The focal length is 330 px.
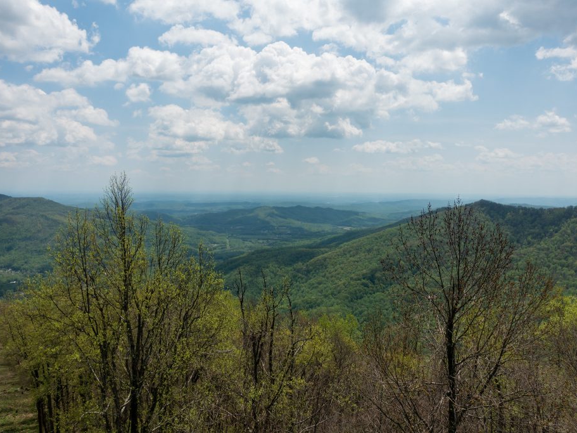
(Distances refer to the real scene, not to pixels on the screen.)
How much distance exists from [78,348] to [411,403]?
15992mm

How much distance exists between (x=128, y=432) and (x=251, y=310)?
37.3ft

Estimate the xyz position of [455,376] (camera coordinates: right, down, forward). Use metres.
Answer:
(5.75, 5.52, 11.17)

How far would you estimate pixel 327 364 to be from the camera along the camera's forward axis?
27.0m

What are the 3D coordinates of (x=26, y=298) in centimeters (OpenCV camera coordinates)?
(-1869, 592, 2343)

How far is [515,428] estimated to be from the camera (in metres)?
12.2

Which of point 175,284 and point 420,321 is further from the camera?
point 175,284

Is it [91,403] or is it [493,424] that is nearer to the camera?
[493,424]

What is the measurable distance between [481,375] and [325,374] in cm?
1906

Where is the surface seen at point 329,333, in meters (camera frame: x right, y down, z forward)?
(5.34, 15.15, 42.09)

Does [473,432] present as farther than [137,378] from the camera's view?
No

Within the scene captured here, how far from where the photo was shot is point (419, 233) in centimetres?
1240

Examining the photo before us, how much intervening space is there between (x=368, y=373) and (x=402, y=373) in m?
6.36

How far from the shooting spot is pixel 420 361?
22748mm

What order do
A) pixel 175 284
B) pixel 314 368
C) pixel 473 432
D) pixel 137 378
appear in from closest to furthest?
pixel 473 432, pixel 137 378, pixel 175 284, pixel 314 368

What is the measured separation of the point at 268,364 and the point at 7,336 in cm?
3094

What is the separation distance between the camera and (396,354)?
22.0 meters

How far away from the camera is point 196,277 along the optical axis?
20.8 metres

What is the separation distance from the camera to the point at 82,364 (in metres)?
20.0

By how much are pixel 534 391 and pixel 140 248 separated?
18.3 m

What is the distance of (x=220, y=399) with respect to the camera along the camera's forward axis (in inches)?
615

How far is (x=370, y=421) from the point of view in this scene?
14595 mm

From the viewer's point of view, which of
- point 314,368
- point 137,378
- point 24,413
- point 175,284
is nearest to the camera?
point 137,378
